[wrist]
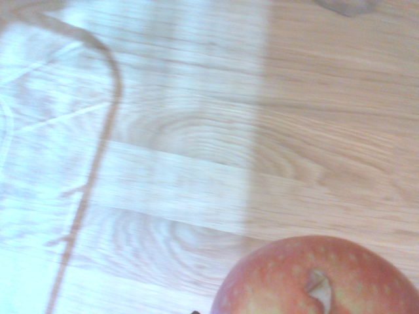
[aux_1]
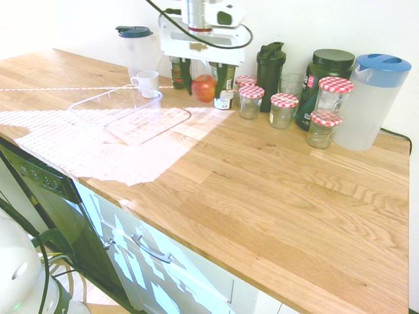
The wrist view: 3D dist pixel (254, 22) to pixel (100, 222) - 21.0 cm
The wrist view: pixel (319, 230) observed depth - 32.1 cm
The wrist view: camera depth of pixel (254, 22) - 33.6 cm
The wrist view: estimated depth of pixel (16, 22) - 34.2 cm
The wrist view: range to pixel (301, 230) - 32.1 cm
